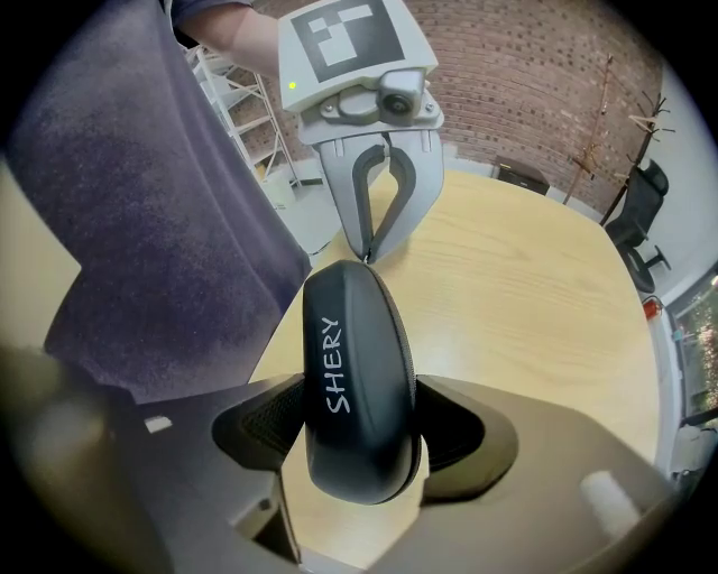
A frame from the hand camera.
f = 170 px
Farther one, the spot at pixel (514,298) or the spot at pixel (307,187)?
spot at pixel (307,187)
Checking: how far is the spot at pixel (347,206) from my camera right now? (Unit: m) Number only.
0.124
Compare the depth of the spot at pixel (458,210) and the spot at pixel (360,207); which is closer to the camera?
spot at pixel (360,207)
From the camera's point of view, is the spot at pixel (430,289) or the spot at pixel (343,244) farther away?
spot at pixel (343,244)
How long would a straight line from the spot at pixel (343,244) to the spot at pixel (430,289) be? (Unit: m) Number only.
0.120
